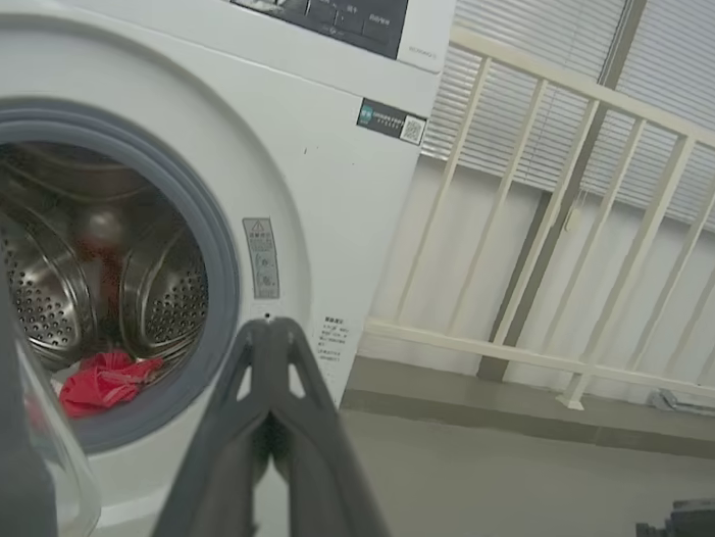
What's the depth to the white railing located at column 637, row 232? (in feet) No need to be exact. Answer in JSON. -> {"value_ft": 5}
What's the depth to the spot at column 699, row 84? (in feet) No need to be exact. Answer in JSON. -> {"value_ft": 5}
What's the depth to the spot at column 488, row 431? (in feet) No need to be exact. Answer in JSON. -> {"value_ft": 5}
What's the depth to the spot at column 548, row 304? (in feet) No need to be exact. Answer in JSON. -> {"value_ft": 5}
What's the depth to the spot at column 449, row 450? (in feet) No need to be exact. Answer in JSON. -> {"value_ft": 4}
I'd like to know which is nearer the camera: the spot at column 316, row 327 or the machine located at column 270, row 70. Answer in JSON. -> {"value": "machine located at column 270, row 70"}
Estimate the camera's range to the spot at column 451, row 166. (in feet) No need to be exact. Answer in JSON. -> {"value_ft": 4}
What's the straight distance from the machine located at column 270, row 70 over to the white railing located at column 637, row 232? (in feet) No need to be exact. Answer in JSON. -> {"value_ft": 5}
